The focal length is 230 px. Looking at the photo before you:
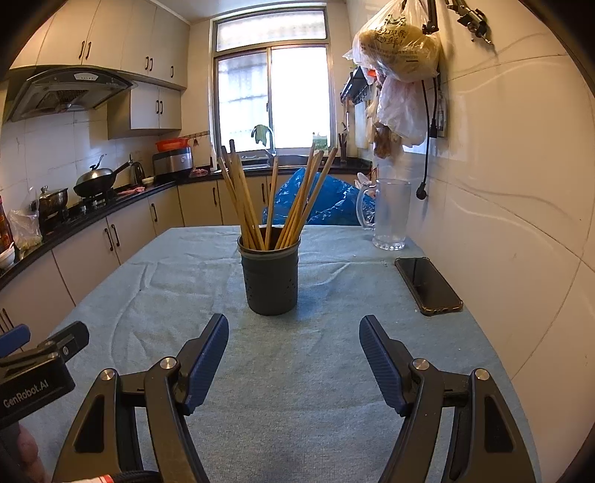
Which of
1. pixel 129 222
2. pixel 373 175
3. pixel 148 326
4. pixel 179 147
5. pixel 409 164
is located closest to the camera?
pixel 148 326

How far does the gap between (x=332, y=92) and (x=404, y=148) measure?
4.319ft

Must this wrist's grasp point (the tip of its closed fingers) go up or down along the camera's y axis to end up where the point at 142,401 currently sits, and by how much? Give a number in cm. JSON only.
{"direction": "down", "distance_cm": 1.7}

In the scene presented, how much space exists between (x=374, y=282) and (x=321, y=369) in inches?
7.63

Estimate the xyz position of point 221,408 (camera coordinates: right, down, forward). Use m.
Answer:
(-0.071, 0.148, 0.177)

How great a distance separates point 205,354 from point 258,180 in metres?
1.525

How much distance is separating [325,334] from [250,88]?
7.550ft

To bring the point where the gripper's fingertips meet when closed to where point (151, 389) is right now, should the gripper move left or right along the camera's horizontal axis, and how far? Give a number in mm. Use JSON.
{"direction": "left", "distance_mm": 48}

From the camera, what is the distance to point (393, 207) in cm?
44.2

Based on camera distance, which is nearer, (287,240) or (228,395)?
(228,395)

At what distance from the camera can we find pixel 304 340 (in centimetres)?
26.4

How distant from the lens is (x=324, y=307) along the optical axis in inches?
12.52

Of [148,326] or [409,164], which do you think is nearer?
[148,326]

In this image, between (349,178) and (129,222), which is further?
(349,178)

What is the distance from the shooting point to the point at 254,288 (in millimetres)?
289

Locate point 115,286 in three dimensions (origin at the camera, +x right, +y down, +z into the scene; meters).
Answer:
(-0.363, 0.061, 0.356)

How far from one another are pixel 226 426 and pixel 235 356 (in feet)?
0.298

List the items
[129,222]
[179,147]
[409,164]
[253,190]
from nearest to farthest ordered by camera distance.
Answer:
[409,164], [129,222], [253,190], [179,147]

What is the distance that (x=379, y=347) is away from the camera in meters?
0.082

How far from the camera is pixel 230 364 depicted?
22.9cm

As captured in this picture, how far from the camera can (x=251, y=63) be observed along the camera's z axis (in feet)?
5.257

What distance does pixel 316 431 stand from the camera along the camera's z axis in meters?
0.158

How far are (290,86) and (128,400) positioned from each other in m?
2.290

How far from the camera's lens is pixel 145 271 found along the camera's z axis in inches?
16.29

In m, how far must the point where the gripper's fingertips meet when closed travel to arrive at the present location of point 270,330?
0.166

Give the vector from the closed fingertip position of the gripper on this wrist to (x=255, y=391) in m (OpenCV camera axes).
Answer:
(-0.040, 0.099, 0.071)

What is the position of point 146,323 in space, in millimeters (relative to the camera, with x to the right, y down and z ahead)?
(-219, 100, 277)
